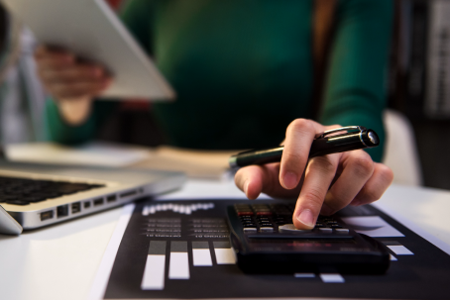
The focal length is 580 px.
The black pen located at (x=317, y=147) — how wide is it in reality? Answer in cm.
1.4 cm
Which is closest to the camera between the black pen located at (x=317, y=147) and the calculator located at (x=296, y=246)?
the calculator
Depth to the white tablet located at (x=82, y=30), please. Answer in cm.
67.6 cm
